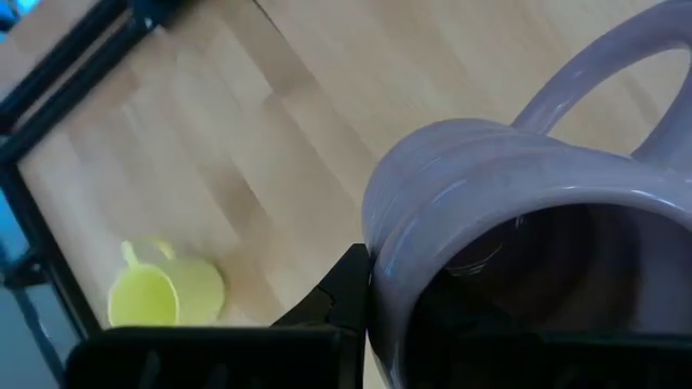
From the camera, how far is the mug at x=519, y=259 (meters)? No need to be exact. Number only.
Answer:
0.14
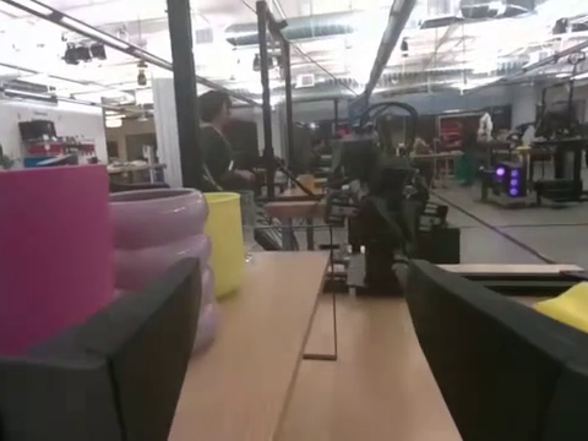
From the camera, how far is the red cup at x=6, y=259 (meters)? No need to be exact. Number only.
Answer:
0.15
